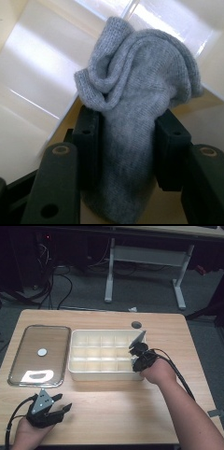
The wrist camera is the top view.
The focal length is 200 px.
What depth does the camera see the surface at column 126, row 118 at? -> About 3.2 in from the camera.
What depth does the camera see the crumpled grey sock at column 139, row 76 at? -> About 3.2 in from the camera.
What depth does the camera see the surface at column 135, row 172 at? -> About 3.1 in from the camera.
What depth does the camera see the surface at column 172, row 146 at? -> About 2.8 in from the camera.
